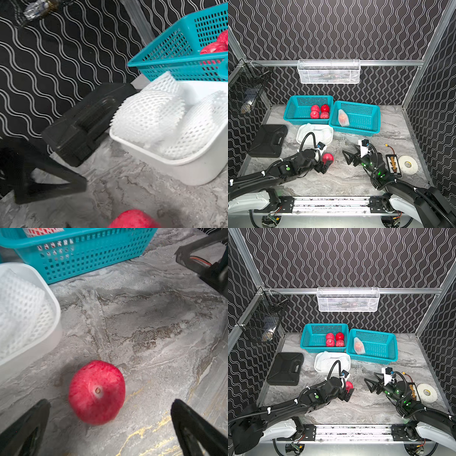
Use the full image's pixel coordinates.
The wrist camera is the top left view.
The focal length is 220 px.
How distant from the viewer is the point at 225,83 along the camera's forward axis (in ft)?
1.034

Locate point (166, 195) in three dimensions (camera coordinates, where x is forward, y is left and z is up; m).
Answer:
(0.317, -0.076, -0.112)

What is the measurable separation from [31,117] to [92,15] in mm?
357

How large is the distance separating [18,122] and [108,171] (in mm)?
370

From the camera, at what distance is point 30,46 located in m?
0.725

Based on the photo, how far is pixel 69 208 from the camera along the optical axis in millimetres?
447

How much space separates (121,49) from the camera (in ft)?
2.791

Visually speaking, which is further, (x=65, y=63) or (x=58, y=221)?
(x=65, y=63)

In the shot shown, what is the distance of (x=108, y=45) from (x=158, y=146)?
0.573m

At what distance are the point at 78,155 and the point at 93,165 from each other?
0.047 metres

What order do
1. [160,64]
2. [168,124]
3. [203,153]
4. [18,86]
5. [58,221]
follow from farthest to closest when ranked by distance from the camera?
1. [18,86]
2. [160,64]
3. [58,221]
4. [168,124]
5. [203,153]

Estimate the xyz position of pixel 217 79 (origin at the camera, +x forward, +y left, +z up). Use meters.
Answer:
(0.387, -0.193, 0.062)

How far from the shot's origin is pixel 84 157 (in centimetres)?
54.9

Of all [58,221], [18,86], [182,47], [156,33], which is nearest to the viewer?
[58,221]

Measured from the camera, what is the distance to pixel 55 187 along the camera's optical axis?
26.5 centimetres

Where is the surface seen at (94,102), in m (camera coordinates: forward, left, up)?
(0.632, 0.043, 0.029)

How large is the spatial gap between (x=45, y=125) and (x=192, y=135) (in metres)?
0.554

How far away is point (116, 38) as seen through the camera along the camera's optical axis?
839 millimetres

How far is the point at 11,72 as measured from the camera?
0.711m

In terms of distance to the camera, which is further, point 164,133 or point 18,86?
point 18,86

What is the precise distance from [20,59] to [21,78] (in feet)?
0.161

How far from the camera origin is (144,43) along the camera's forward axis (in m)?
0.888
